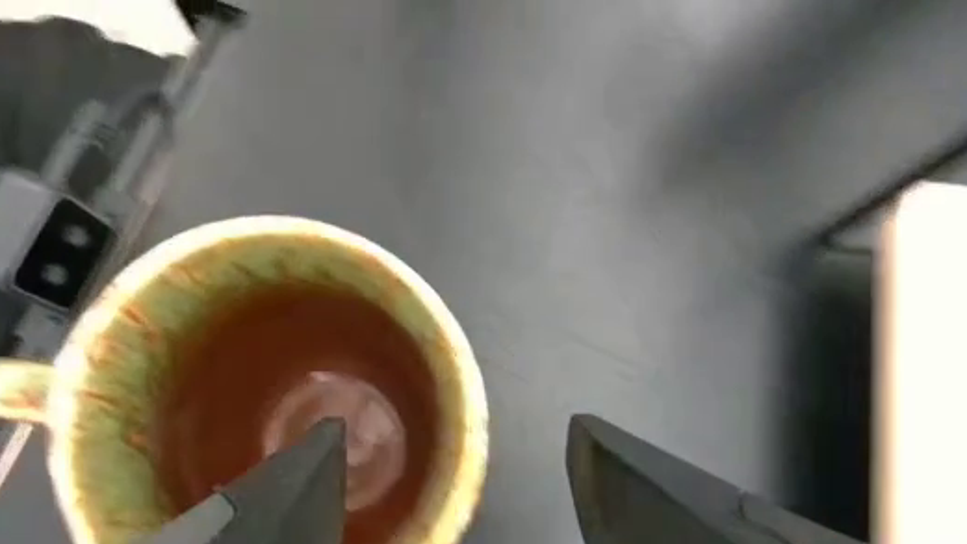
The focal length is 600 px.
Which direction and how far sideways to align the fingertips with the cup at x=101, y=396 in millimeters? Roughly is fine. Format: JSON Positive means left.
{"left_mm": 85}

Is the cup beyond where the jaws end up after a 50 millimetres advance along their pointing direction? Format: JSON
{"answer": false}

